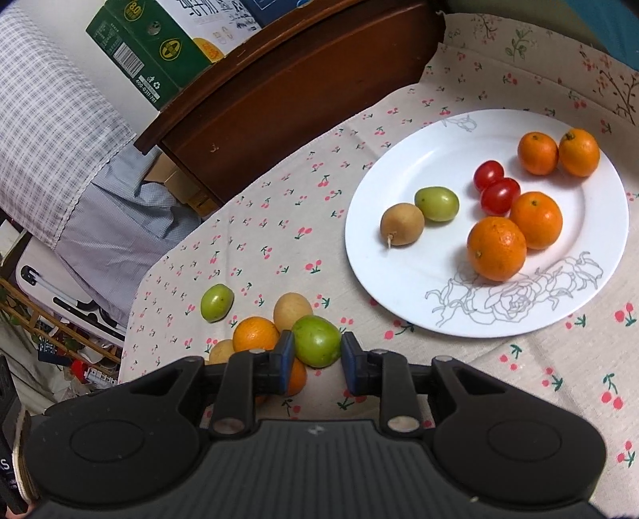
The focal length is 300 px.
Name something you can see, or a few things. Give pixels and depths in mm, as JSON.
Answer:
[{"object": "white plate", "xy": [399, 167], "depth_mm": 233}, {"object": "green fruit", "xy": [316, 341], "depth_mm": 150}]

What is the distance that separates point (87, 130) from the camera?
1.526ft

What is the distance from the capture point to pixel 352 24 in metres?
0.270

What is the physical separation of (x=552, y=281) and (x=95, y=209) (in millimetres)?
728

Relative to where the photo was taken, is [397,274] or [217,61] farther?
[217,61]

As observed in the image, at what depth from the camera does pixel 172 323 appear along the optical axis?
314mm

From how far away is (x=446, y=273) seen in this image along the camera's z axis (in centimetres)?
16.2

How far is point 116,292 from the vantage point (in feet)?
2.009

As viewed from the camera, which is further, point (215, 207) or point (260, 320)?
point (215, 207)

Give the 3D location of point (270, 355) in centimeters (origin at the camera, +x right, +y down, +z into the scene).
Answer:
(-1.7, 3.2, 10.7)

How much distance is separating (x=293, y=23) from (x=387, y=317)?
1.096ft

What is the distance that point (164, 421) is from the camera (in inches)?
2.09

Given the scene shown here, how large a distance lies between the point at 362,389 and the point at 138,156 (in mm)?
732

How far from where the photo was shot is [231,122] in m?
0.370

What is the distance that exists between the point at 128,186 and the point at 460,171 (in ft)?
2.039

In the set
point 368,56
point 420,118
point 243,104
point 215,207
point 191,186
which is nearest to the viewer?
point 420,118

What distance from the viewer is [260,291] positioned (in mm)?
256

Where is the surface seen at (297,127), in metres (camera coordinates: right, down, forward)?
(-0.025, -0.199, 0.383)
